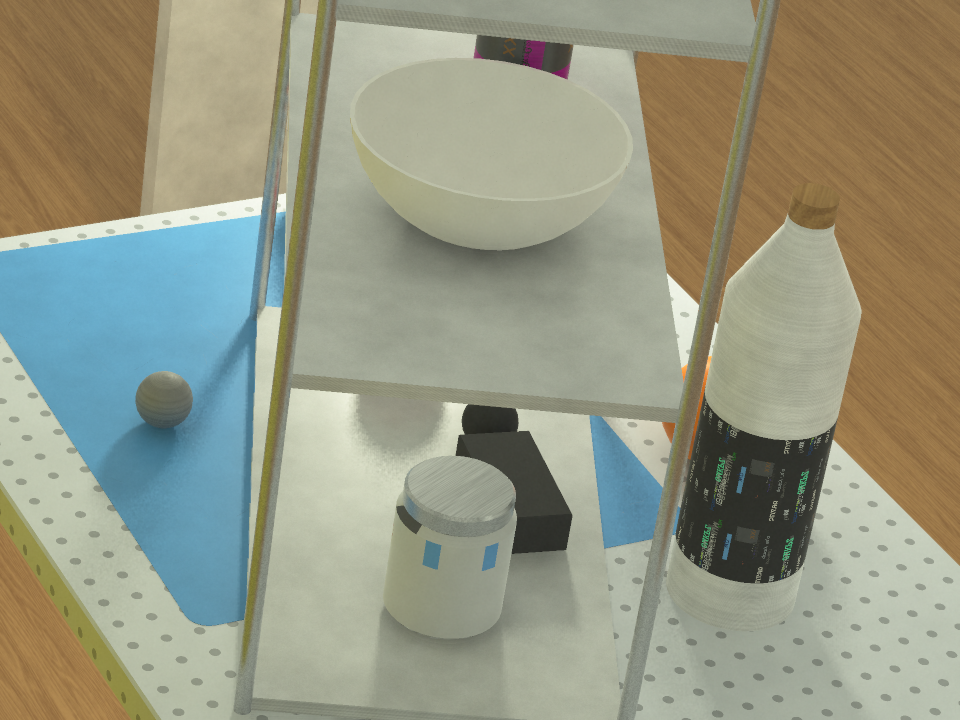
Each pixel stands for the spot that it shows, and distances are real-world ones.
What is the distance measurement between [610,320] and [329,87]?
1.024 feet

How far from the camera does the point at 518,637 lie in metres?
2.191

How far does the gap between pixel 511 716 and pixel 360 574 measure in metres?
0.164

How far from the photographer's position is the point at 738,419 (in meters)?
2.163

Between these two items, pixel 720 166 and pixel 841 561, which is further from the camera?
pixel 720 166

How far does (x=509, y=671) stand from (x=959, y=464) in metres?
1.896

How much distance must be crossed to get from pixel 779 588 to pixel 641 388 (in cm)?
28.3

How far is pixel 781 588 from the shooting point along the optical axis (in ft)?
7.340

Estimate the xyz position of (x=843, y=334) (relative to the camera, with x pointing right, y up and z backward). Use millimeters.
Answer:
(229, 16, -2132)

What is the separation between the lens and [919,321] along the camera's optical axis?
4.234m

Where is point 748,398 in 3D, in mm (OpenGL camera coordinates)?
(171, -24, -2152)

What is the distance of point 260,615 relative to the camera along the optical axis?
2064 millimetres

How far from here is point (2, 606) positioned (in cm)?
351.1

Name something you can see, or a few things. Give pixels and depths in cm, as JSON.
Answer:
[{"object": "bottle", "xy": [766, 423], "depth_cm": 215.6}, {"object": "ball", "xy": [164, 399], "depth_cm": 232.7}]

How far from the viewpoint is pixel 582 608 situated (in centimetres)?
222.6

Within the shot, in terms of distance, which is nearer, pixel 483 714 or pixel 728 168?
pixel 728 168

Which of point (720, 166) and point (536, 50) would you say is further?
point (720, 166)

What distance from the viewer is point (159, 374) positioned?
2.337 m
